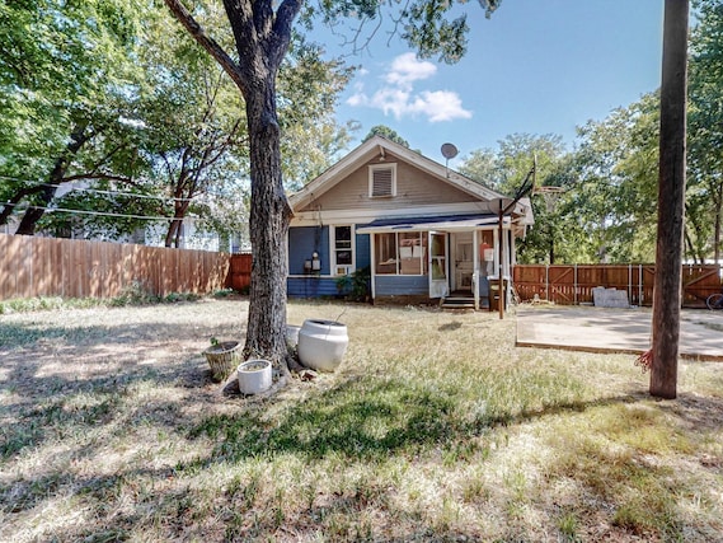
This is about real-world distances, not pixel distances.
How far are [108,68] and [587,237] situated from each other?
23.8 m

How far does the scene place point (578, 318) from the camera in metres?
8.29

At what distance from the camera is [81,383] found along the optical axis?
4024 mm

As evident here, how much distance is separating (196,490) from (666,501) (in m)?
2.84

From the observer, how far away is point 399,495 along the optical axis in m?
2.09

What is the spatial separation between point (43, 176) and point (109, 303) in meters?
6.63

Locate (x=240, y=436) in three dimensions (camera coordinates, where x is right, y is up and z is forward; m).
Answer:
(-0.99, -1.35, 2.80)

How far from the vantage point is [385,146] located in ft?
38.2

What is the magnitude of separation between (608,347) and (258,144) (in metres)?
5.84

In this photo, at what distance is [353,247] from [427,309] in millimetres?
3845

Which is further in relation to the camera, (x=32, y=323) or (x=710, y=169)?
(x=710, y=169)

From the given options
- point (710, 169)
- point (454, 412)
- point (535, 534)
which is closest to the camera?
point (535, 534)

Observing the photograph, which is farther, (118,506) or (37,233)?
(37,233)

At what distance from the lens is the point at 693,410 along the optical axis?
3.25 metres

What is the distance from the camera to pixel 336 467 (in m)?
2.38

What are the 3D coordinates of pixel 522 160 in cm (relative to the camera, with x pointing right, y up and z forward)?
(973, 668, 2068)

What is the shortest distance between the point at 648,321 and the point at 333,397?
7.99 m

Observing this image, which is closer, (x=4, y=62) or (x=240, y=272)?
(x=4, y=62)

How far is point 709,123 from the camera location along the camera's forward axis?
1069 cm

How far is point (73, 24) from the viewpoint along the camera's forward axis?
8.91m

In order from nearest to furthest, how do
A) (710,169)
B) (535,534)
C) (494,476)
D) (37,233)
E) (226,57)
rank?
(535,534) → (494,476) → (226,57) → (710,169) → (37,233)

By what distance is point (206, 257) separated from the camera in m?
15.3

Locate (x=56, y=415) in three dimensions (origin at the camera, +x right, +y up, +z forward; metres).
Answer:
(-2.85, -1.34, 3.20)
